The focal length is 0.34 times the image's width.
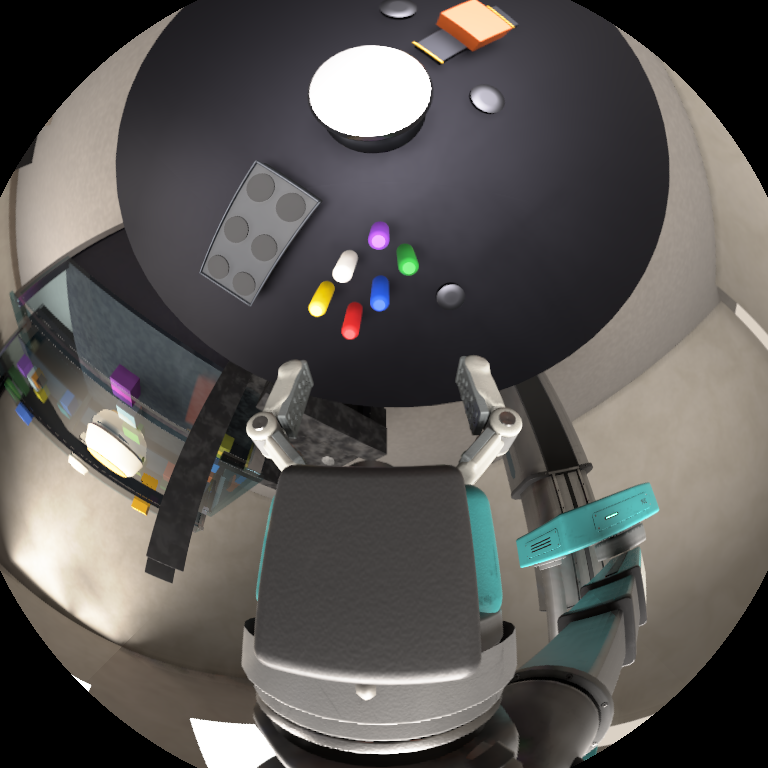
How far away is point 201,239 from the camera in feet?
1.099

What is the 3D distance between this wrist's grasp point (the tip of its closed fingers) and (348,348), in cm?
41.5

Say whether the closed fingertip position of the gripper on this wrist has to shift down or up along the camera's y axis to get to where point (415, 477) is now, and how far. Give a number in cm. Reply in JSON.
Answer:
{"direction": "down", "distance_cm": 2.2}

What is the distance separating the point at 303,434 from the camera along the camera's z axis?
1153mm

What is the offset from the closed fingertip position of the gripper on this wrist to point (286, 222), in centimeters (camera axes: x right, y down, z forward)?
(-14.5, -23.4, 19.3)

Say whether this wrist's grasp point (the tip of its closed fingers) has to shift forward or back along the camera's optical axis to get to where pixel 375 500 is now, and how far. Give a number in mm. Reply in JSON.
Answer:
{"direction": "back", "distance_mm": 84}

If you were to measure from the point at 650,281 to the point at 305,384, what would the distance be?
2.133 meters

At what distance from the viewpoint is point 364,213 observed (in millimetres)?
334

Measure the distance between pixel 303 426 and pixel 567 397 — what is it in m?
2.025

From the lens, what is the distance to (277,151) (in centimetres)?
24.9

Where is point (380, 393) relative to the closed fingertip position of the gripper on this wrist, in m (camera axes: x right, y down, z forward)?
(-0.008, 0.030, 0.499)

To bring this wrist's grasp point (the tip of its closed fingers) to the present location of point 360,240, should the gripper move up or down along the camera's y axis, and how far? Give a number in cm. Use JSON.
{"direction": "up", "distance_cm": 22.2}

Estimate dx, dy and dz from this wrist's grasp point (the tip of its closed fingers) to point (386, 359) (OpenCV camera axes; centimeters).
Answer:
(0.6, -4.5, 42.4)

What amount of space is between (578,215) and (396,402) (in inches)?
22.91

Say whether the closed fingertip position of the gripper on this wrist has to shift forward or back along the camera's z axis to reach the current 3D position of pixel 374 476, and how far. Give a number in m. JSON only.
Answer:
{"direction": "back", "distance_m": 0.081}

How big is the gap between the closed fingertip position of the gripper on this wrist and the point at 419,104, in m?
0.285

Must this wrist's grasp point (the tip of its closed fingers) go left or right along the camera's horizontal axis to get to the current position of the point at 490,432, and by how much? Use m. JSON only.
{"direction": "right", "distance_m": 0.037}

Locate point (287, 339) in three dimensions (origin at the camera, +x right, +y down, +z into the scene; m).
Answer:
(-0.201, -0.093, 0.506)

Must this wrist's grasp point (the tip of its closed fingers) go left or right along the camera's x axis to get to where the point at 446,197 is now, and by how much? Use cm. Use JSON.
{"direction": "right", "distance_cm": 9.5}

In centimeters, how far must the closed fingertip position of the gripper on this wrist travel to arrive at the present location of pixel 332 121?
27.6
